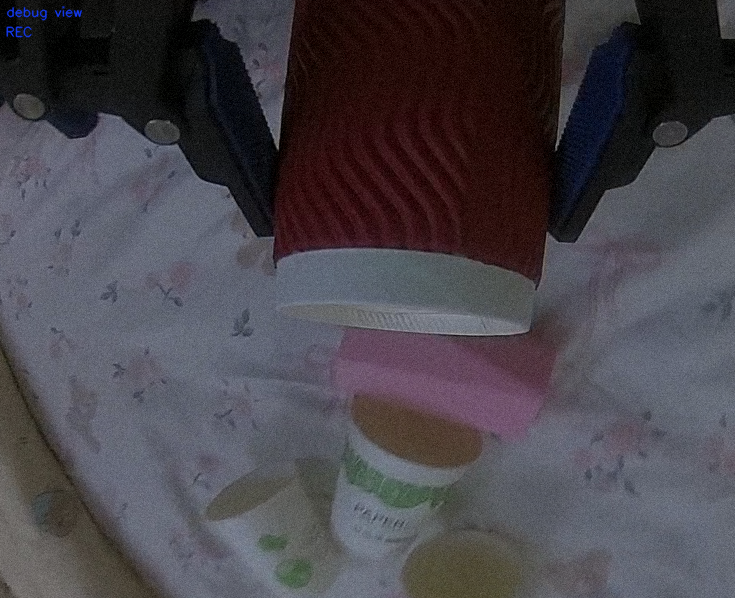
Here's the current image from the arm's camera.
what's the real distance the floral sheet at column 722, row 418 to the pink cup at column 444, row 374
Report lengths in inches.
6.2
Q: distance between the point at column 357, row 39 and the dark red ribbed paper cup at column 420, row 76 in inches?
0.7
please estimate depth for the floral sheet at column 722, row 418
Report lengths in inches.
8.2
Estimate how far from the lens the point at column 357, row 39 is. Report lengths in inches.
4.0
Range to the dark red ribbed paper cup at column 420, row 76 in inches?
3.8
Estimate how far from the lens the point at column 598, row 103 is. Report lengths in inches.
3.2
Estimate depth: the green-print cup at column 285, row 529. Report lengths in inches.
10.6
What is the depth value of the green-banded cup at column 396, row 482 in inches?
8.7
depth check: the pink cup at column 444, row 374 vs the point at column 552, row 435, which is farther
point at column 552, row 435
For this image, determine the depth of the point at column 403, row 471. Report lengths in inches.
8.6
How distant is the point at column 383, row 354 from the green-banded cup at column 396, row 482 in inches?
2.4
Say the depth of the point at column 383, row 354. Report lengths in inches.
8.7
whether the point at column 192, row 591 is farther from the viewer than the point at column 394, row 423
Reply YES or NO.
YES
